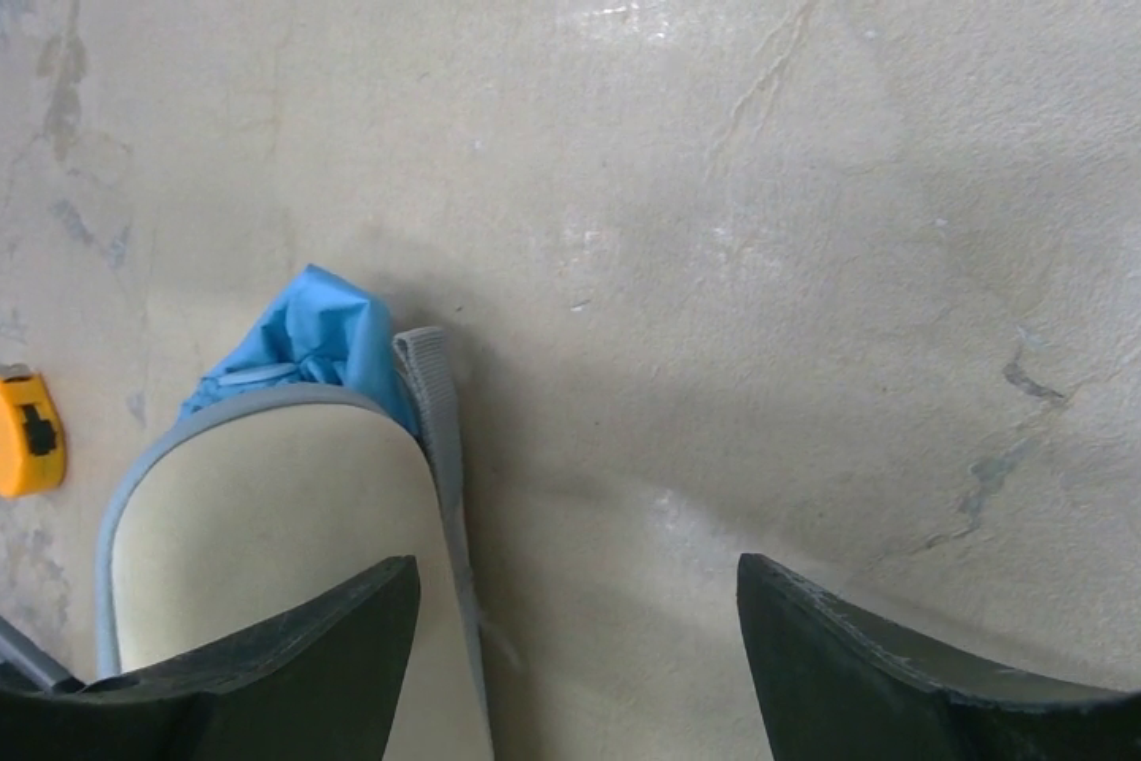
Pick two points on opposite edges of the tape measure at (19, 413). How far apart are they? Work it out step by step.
True size ≈ 6.8 cm
Edge pixels: (19, 365), (19, 497)
Apparent size = 497 - 365 = 132 px
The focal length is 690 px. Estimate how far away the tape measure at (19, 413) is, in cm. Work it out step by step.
Distance from the camera = focal length * true size / apparent size = 690 * 6.8 / 132 = 35.5 cm
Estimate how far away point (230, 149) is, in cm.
25.1
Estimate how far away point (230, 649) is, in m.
0.088
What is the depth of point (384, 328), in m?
0.179
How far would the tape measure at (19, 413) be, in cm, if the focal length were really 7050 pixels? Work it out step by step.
Distance from the camera = focal length * true size / apparent size = 7050 * 6.8 / 132 = 363.2 cm
